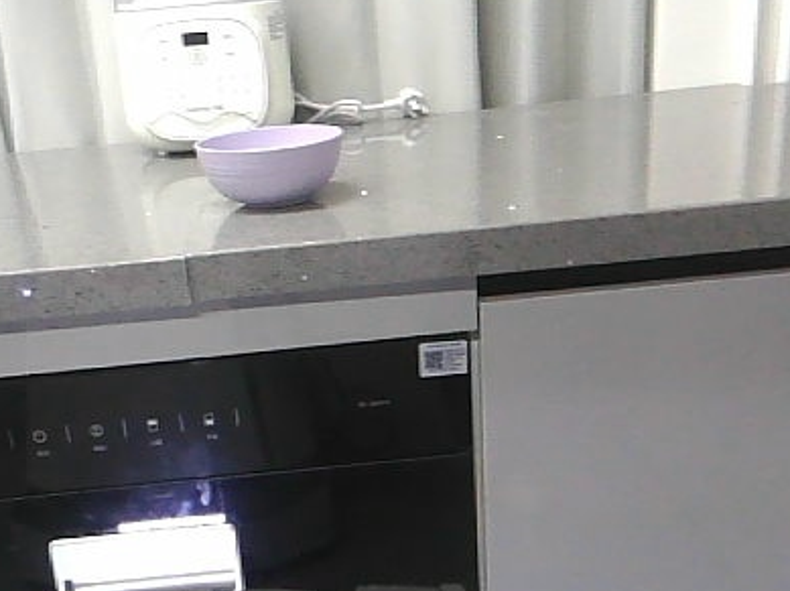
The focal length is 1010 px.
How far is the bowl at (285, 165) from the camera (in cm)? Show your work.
Physical size: about 11.6 cm
Edge pixels: (206, 172), (337, 161)
Size in the image = sqrt((337 - 206)^2 + (172 - 161)^2) = 131 px
Distance = focal length * physical size / size in the image = 1010 * 11.6 / 131 = 89.4 cm
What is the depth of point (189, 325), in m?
0.81
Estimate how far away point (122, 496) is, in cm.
87.4
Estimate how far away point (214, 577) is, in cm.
90.8
